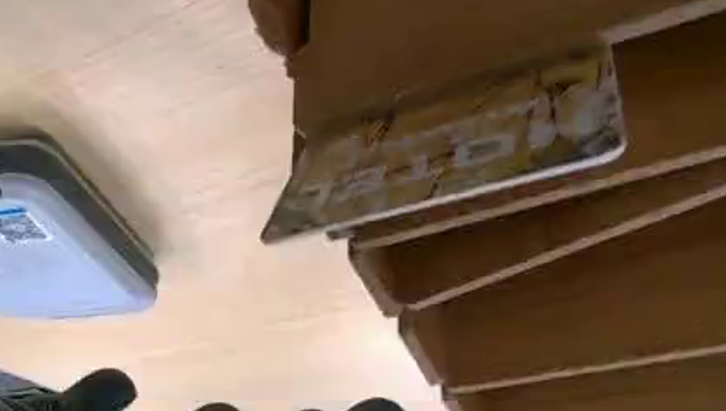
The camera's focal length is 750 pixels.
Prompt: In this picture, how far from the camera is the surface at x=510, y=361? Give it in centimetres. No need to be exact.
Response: about 18 cm

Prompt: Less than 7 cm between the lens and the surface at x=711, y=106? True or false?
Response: false

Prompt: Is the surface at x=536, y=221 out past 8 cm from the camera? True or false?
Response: true

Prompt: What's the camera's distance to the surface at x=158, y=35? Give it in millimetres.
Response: about 228 mm

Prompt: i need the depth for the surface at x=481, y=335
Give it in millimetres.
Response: about 190 mm

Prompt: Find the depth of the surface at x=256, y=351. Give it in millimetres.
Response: about 471 mm

